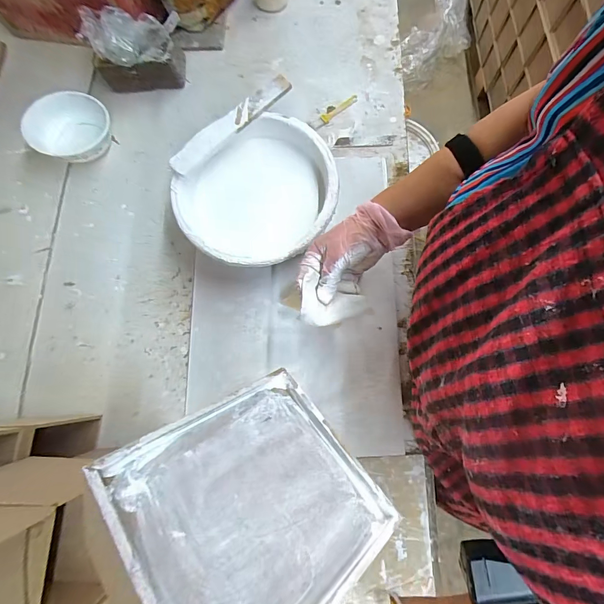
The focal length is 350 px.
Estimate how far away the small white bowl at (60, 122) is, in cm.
54.3
